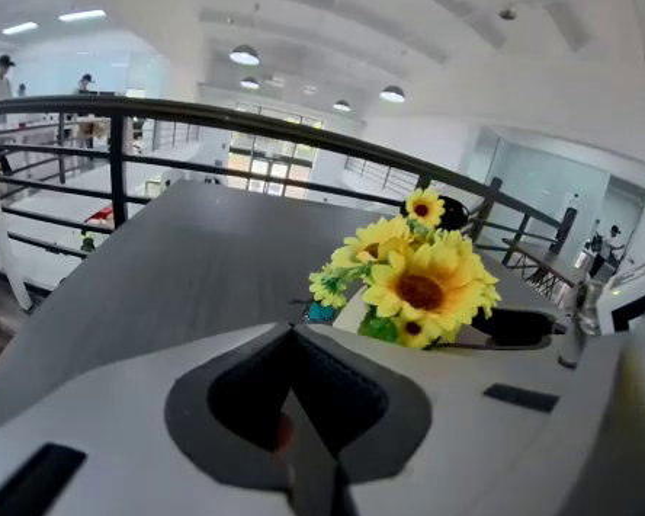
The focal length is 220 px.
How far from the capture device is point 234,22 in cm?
289.9

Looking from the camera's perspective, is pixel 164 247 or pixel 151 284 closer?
pixel 151 284

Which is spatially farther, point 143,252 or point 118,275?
point 143,252

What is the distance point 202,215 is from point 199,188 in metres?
0.23

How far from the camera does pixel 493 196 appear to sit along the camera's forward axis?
1277 mm

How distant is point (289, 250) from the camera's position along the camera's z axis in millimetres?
453

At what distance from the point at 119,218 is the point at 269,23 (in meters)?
5.42

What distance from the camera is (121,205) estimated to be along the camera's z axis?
2.178ft

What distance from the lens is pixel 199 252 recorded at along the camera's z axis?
346 millimetres

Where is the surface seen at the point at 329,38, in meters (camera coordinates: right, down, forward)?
(0.340, -4.836, 3.467)

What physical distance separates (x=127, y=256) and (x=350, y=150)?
0.83 meters

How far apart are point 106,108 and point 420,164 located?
1360mm

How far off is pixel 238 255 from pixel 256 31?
6.00 metres

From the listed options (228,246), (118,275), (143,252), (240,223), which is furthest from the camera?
(240,223)

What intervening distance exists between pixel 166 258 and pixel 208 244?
8.6 cm

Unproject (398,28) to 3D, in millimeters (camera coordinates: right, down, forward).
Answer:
(1714, -4322, 2833)

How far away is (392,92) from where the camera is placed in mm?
3616

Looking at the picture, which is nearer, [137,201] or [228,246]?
[228,246]

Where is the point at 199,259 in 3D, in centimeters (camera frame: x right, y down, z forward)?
(-20.2, 0.8, 33.2)

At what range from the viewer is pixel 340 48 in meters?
3.79

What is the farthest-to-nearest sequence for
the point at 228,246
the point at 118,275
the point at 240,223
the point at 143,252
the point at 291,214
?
the point at 291,214 → the point at 240,223 → the point at 228,246 → the point at 143,252 → the point at 118,275

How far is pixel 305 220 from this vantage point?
636mm

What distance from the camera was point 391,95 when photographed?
12.130ft
